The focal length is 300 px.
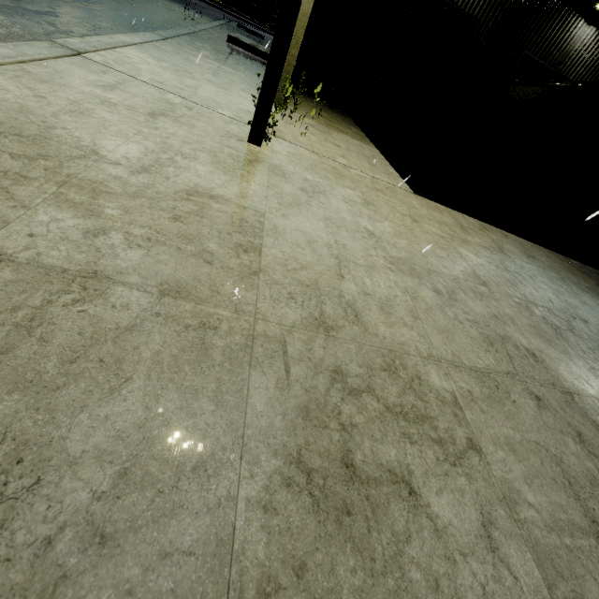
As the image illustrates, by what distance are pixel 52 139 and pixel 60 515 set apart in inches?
95.8

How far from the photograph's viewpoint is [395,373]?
1.72m

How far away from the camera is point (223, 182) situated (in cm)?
267

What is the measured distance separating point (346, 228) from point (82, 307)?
229 cm

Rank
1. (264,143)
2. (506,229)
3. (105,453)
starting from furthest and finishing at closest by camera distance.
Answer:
1. (506,229)
2. (264,143)
3. (105,453)

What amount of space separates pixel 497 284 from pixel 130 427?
149 inches

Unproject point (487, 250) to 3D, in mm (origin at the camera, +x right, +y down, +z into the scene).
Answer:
(2678, -701, 4273)

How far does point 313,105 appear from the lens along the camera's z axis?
799 cm

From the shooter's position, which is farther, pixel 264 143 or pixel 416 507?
pixel 264 143

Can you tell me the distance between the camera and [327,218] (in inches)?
116

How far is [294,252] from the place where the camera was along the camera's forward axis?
7.43 ft

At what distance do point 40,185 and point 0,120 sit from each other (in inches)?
34.0

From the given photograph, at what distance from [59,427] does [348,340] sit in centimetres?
135

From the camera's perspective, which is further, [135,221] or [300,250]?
[300,250]

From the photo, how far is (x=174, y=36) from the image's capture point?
295 inches

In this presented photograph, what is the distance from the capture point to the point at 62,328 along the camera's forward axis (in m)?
1.19

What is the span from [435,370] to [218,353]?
4.41 ft

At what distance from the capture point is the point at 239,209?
242 centimetres

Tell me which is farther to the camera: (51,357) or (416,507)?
(416,507)

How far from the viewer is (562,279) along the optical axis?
4680mm

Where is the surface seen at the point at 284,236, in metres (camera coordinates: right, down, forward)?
(-0.12, -0.50, 2.39)

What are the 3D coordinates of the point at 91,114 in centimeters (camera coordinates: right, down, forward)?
(-184, -164, 265)

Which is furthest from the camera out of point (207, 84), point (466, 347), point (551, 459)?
point (207, 84)
